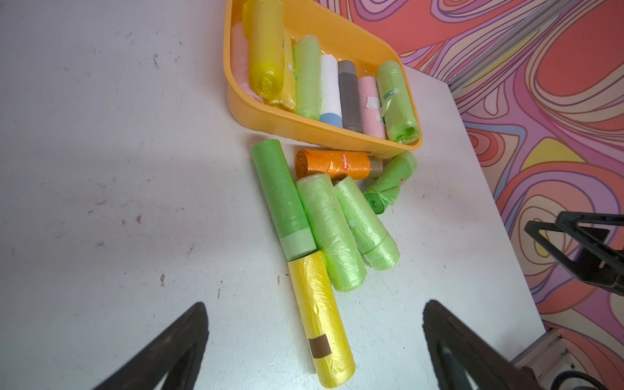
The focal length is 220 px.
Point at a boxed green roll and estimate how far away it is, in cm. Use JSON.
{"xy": [291, 224], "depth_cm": 26.7}
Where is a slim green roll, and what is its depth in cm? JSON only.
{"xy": [334, 239], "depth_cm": 27.6}
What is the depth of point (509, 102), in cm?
64.2
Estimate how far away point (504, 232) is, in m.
0.580
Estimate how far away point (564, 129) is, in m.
0.543
